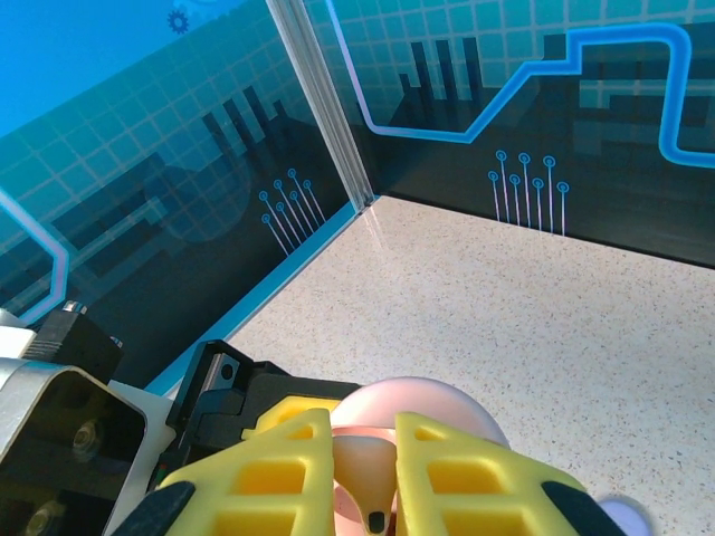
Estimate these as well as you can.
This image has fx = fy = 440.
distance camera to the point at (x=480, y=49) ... 563mm.
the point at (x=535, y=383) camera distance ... 512mm.
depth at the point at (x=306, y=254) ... 868mm.
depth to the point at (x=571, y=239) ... 654mm.
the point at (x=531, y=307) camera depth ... 590mm.
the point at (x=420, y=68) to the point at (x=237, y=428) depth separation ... 513mm.
